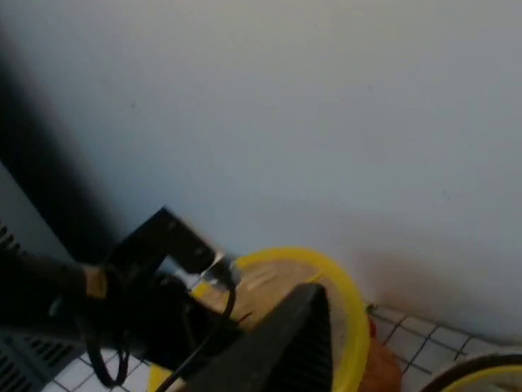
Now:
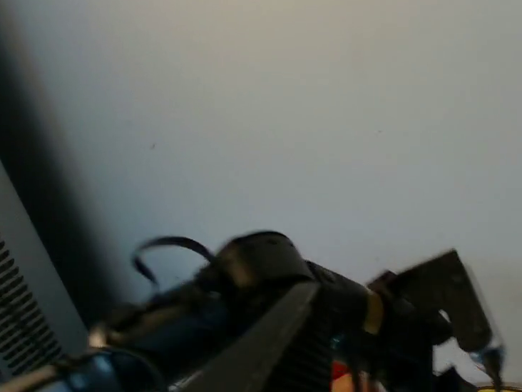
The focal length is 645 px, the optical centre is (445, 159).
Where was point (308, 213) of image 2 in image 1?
[302, 171]
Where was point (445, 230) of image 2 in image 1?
[450, 190]
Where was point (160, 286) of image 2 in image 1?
hidden
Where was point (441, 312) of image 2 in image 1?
moved
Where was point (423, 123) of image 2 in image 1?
[417, 74]
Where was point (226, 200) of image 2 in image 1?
[216, 159]
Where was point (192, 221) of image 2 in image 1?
[184, 180]
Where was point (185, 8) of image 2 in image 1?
out of view
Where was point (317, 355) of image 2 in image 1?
on the gripper
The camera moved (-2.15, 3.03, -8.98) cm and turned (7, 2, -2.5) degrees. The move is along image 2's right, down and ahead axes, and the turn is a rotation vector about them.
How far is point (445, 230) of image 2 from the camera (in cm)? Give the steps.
Same point in image 1: (450, 190)
Lens distortion: small
Without the rotation = (450, 190) rotated by (-7, -2, 2.5) degrees = (424, 270)
Shift in y = 270 − 230 = 40 px
Pixels from centre = 270 − 159 = 111 px
Depth = (focal length × move down − pixels from centre × move ahead) / shift = (645 × 3.03 − 111 × (-8.98)) / 40 = (1954.35 − (-996.78)) / 40 = 2951.13 / 40 = 73.8 cm
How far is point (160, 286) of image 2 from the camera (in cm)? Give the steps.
Same point in image 1: hidden, so can't triangulate
Depth by eye ≈ 118.7 cm
